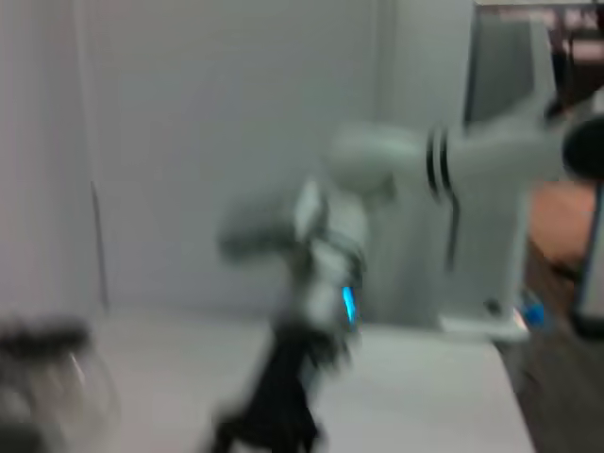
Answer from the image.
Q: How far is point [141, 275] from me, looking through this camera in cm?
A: 88 centimetres
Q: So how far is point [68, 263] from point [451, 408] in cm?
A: 52 centimetres
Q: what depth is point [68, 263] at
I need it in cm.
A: 77 centimetres
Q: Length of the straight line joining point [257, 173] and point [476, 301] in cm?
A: 54 centimetres
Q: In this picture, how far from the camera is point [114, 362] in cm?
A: 76 centimetres
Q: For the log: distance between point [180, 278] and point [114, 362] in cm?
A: 17 centimetres
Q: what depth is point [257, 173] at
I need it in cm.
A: 82 centimetres
